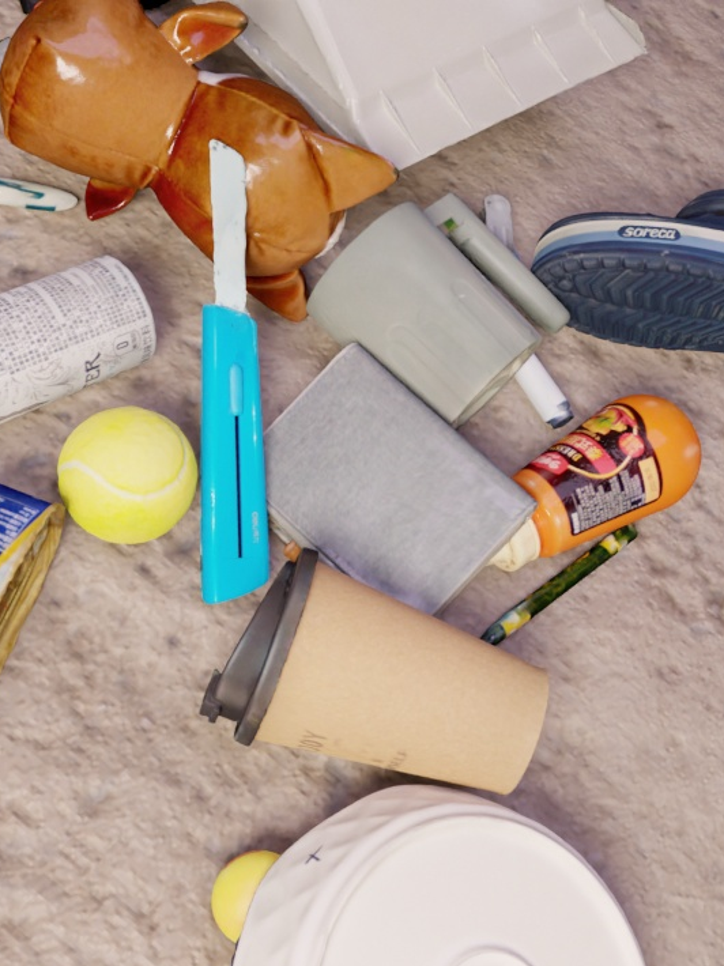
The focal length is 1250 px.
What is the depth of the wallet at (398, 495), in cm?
63.4
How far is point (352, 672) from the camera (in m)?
0.520
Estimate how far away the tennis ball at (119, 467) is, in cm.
59.4
